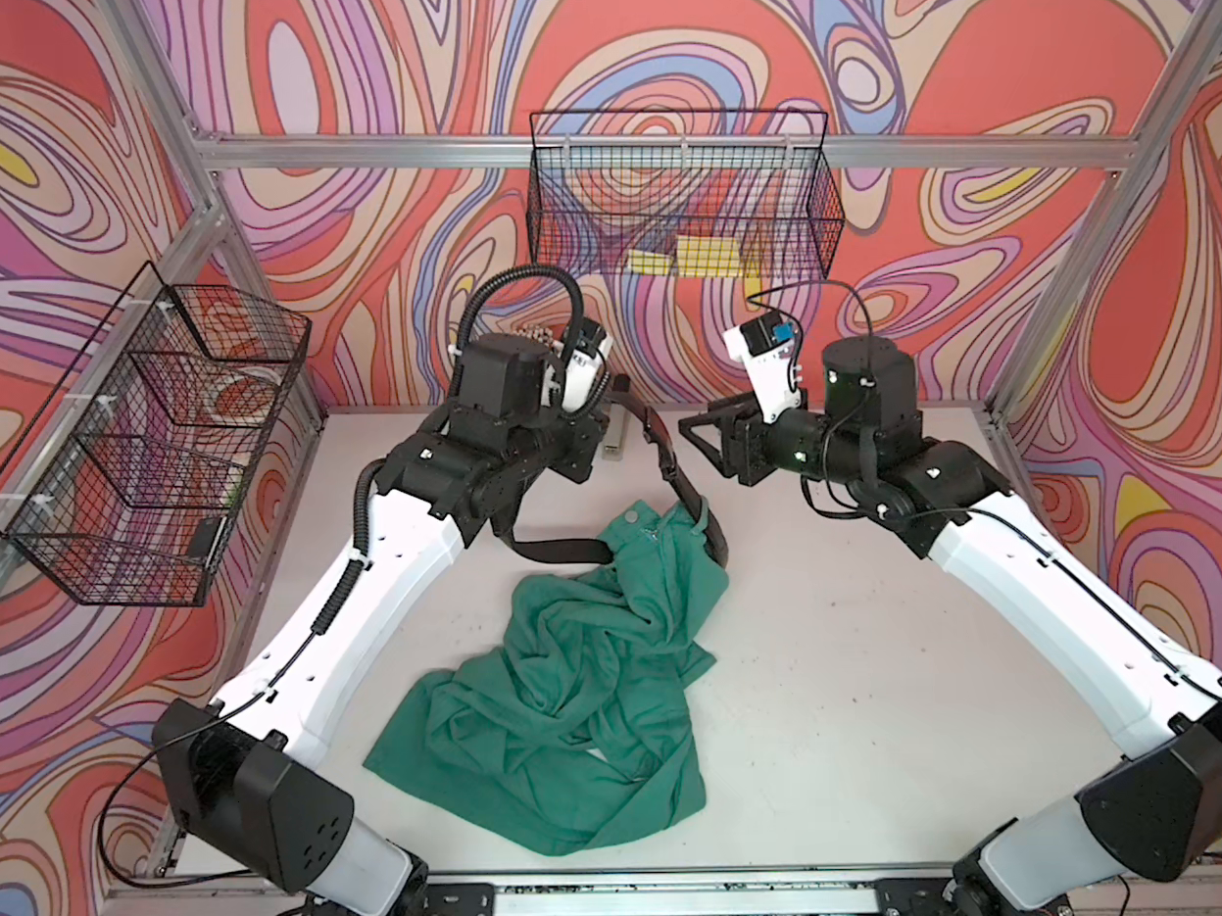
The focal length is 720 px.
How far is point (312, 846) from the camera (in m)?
0.444
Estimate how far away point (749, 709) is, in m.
0.897
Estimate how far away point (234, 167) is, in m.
0.938
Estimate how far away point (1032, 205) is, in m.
1.001
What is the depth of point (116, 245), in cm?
79.0
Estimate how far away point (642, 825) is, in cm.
77.6
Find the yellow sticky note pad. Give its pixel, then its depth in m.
(703, 262), 0.853 m
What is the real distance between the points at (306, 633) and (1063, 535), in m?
1.099
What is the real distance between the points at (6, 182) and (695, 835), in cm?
94.0
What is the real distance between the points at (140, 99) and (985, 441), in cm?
128.6
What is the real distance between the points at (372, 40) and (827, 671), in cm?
94.5
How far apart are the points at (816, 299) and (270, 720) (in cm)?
96.2
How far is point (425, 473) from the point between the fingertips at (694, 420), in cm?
30.6
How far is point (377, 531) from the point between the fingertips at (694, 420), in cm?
35.2
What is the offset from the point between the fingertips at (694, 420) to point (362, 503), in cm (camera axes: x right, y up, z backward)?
-25.3, -7.6, 23.5
